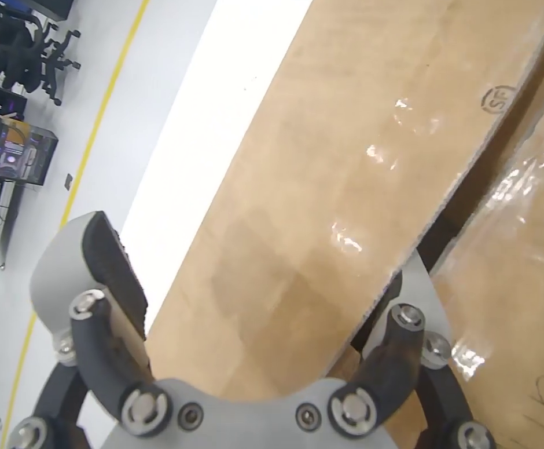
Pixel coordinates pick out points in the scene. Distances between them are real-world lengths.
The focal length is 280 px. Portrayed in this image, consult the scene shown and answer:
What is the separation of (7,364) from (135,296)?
12.230 feet

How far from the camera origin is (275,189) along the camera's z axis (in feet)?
0.500

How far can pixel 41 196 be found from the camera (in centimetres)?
233.3

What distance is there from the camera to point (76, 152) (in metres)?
2.055

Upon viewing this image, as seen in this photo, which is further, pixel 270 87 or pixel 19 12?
pixel 19 12

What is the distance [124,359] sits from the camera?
7.1 cm

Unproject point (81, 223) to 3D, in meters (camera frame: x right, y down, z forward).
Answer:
(-0.068, 0.000, 0.093)

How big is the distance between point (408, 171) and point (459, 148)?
18mm

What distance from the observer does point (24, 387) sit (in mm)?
2152

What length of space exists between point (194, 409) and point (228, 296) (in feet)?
0.330

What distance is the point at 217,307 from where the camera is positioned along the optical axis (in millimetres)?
165

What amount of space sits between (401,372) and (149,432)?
0.060 meters

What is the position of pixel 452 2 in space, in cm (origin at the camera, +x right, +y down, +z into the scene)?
(7.1, -8.7, 10.5)

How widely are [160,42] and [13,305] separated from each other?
111.53 inches

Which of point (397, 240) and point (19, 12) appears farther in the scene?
point (19, 12)

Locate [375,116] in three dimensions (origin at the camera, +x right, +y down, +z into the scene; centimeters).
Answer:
(4.3, -4.5, 11.8)

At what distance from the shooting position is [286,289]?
0.431ft

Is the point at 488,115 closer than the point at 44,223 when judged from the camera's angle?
Yes

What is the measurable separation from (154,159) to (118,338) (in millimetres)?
464

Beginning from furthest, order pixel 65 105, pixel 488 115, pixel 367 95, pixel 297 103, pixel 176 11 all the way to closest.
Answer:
pixel 65 105 → pixel 176 11 → pixel 297 103 → pixel 367 95 → pixel 488 115

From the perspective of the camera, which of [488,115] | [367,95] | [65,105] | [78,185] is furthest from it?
[65,105]

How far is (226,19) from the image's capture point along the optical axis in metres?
0.427

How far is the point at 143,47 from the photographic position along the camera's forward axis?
1711 mm
